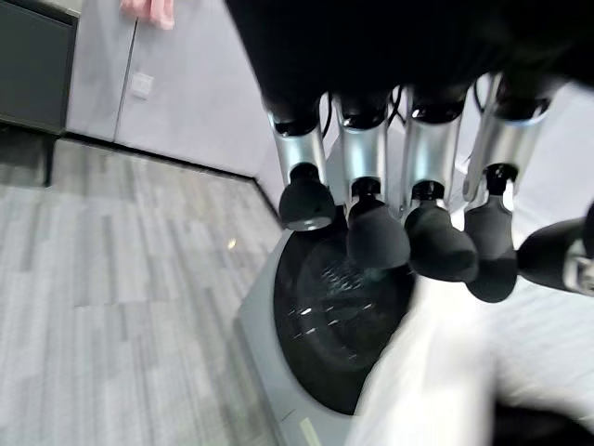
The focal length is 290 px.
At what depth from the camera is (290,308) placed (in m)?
0.683

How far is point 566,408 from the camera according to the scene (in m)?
0.262

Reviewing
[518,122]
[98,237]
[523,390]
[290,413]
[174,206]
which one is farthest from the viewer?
[174,206]

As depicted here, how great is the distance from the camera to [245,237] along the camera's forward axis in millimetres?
1489

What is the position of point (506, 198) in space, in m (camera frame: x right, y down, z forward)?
(0.061, -0.013, 0.088)

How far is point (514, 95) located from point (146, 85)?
166.9cm

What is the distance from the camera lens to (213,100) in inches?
62.61

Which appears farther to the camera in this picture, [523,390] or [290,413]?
[290,413]

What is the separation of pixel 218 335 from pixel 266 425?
1.038ft

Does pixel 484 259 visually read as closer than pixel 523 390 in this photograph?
Yes

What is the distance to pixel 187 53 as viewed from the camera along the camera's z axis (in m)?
1.371

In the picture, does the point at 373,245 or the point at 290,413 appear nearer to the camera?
the point at 373,245

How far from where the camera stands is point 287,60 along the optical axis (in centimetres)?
6.3

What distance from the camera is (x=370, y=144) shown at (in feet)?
0.311

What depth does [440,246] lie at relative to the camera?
89mm

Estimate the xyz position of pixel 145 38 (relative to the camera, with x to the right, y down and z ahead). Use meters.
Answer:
(-0.681, -0.866, 1.247)

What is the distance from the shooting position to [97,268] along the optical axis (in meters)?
0.894

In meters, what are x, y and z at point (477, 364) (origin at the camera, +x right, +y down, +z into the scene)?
(0.164, 0.118, 0.276)

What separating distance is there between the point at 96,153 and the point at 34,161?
0.273 m

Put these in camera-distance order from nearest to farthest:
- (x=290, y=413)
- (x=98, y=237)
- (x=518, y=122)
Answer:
(x=518, y=122), (x=290, y=413), (x=98, y=237)

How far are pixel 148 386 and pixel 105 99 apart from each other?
1272mm

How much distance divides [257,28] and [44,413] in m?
0.830

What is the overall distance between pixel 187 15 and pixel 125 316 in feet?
4.202
